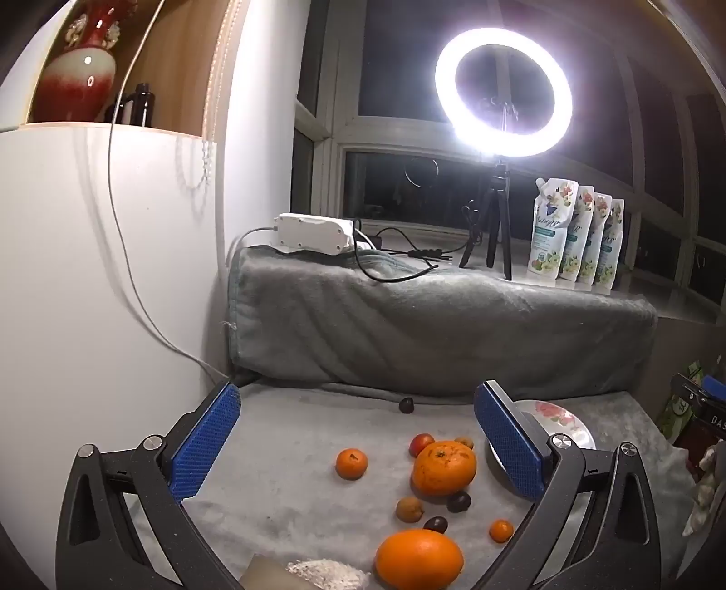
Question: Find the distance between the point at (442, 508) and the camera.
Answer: around 24.1cm

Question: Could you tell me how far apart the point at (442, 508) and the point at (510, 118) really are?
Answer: around 60.4cm

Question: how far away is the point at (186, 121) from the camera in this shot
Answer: around 30.8cm

